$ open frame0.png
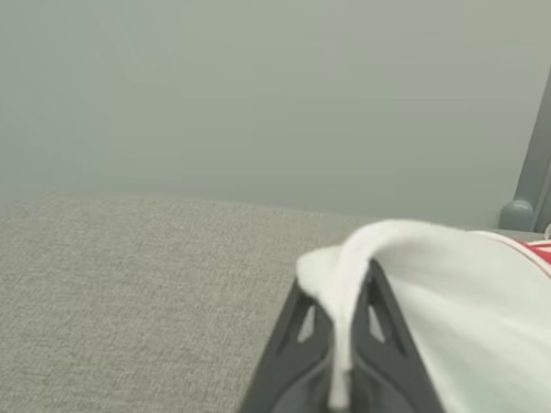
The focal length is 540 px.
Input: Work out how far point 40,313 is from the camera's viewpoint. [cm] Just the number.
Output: 27.4
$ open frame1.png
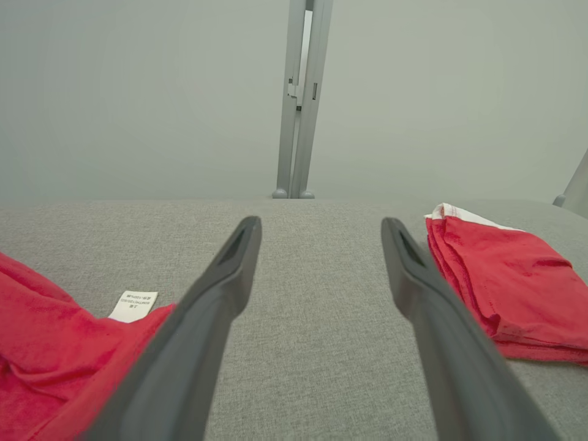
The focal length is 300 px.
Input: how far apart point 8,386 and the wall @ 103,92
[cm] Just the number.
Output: 58.1
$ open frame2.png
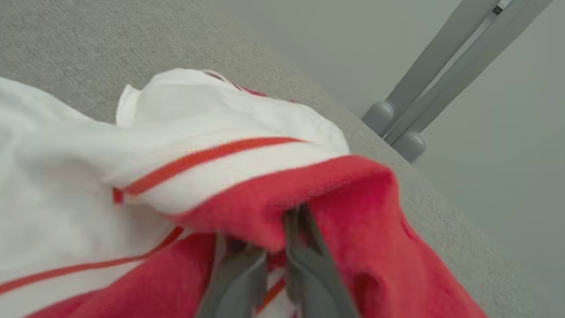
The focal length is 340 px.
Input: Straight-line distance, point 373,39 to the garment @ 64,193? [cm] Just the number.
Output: 51.2
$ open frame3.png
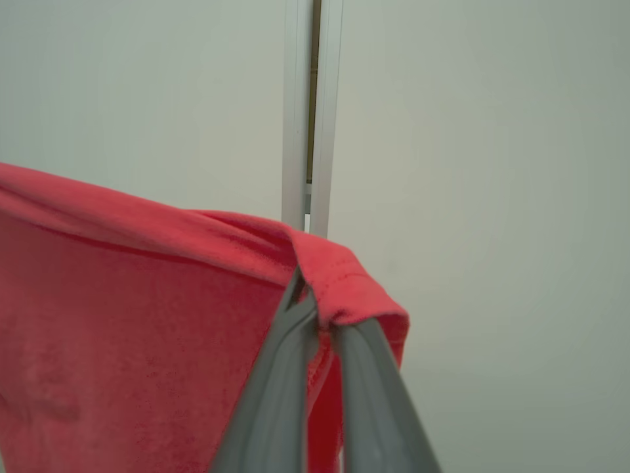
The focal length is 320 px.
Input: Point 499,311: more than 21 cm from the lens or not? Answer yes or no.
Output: yes
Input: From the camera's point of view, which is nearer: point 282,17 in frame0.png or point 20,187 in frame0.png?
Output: point 282,17 in frame0.png
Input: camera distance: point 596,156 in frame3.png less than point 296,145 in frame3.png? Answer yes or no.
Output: yes
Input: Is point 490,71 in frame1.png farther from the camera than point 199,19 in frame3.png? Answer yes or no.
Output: yes
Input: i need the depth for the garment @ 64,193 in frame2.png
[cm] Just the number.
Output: 11.2
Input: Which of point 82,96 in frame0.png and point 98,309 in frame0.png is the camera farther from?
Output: point 82,96 in frame0.png
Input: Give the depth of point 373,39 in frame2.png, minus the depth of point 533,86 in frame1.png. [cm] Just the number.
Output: -21.8
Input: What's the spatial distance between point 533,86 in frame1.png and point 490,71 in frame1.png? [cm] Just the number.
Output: 16.0
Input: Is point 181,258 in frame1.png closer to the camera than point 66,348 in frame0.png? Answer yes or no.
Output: no
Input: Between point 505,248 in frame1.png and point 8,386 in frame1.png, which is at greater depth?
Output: point 505,248 in frame1.png
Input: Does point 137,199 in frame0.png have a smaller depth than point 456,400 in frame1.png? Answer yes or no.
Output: no
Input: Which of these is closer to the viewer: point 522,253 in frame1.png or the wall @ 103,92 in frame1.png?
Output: point 522,253 in frame1.png
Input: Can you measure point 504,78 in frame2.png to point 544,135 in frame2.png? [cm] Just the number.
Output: 8.8
